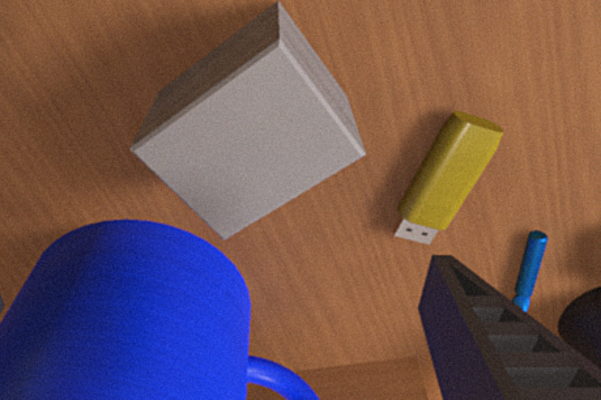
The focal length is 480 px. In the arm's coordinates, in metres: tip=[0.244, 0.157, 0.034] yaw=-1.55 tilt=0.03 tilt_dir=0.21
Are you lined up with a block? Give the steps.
Block: pixel (250, 126)
Spot straight below the gripper: (227, 177)
Error right in the picture: about 0.006 m
Error up in the picture: about 0.015 m
Picture right, in the arm's axes = (cos(yaw), sin(yaw)) = (cos(-1.55), sin(-1.55)) = (0.021, -1.000)
Picture up, in the arm's axes = (-sin(yaw), cos(yaw)) = (1.000, 0.021)
Move = error right * picture right + error up * picture up = 0.006 * (0.021, -1.000) + 0.015 * (1.000, 0.021) = (0.015, -0.006) m
New position = tip + move = (0.244, 0.157) + (0.015, -0.006) = (0.259, 0.151) m
Length of the move = sqrt(0.015^2 + (-0.006)^2) = 0.016 m
Lined up (within 0.02 m)? 0.016 < 0.02, so yes
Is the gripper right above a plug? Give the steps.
Plug: pixel (446, 175)
Spot straight below the gripper: (227, 177)
Error right in the picture: about 0.069 m
Error up in the picture: about -0.016 m
Picture right, in the arm's axes = (cos(yaw), sin(yaw)) = (cos(-1.55), sin(-1.55)) = (0.021, -1.000)
Picture up, in the arm's axes = (-sin(yaw), cos(yaw)) = (1.000, 0.021)
Move = error right * picture right + error up * picture up = 0.069 * (0.021, -1.000) + (-0.016) * (1.000, 0.021) = (-0.015, -0.069) m
New position = tip + move = (0.244, 0.157) + (-0.015, -0.069) = (0.229, 0.088) m
Length of the move = sqrt((-0.015)^2 + (-0.069)^2) = 0.071 m
Lined up (within 0.02 m)? 0.071 >= 0.02, so no
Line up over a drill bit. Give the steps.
Drill bit: pixel (529, 268)
Spot straight below the gripper: (227, 177)
Error right in the picture: about 0.111 m
Error up in the picture: about -0.060 m
Picture right, in the arm's axes = (cos(yaw), sin(yaw)) = (cos(-1.55), sin(-1.55)) = (0.021, -1.000)
Picture up, in the arm's axes = (-sin(yaw), cos(yaw)) = (1.000, 0.021)
Move = error right * picture right + error up * picture up = 0.111 * (0.021, -1.000) + (-0.060) * (1.000, 0.021) = (-0.058, -0.112) m
New position = tip + move = (0.244, 0.157) + (-0.058, -0.112) = (0.186, 0.045) m
Length of the move = sqrt((-0.058)^2 + (-0.112)^2) = 0.126 m
Already lined up (within 0.02 m)? 0.126 >= 0.02, so no
